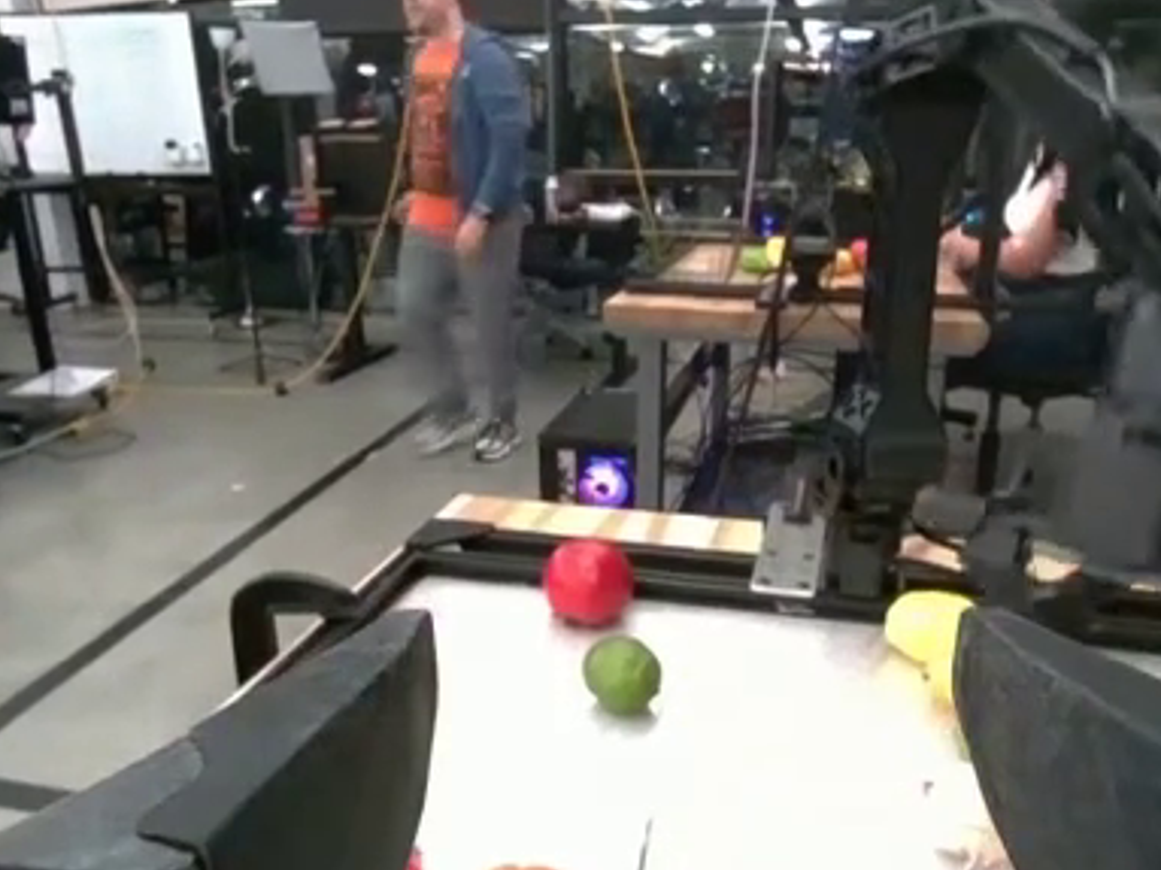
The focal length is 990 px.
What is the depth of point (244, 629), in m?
0.73
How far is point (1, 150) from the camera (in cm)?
385.5
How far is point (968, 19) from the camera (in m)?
0.56
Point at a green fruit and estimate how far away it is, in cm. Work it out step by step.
Position in the image: (619, 662)
Edges: (583, 675), (659, 675)
Size in pixels = 659 - 583 = 76 px
True size ≈ 4.9 cm
Depth = focal length * true size / size in pixels = 990 * 4.9 / 76 = 63.8 cm
